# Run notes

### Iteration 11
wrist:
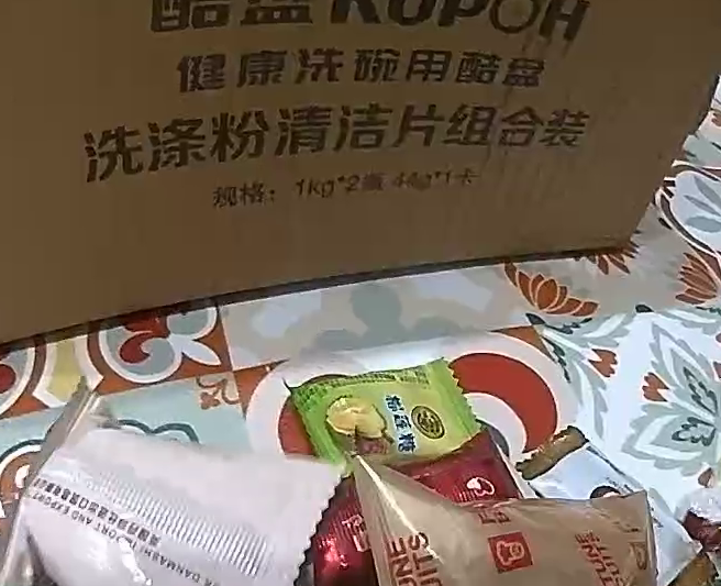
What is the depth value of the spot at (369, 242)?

19.8 cm.

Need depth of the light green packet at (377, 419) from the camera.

15.5 cm.


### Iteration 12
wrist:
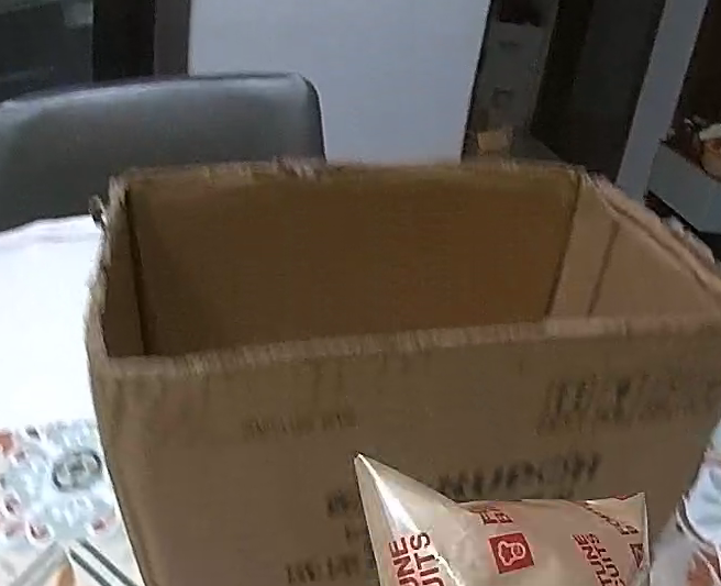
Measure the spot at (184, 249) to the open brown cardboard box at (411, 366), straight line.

16.0 cm.

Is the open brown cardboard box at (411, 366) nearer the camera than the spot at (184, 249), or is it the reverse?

The open brown cardboard box at (411, 366).

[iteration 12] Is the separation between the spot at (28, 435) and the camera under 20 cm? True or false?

False.

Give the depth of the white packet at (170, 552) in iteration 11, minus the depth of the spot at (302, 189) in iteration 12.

-19.8 cm.

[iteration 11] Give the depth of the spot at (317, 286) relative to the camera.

20.6 cm.

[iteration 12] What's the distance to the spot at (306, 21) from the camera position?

129.9 cm.

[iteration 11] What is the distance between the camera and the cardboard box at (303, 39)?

14.5 cm.

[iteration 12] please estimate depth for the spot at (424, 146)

149.0 cm.

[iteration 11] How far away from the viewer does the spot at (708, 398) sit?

19.3 cm.

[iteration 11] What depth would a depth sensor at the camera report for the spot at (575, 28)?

16.1 cm.

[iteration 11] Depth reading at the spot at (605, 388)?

19.0 cm.

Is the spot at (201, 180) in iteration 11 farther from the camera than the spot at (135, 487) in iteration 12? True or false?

False.

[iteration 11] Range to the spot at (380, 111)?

16.5 cm.

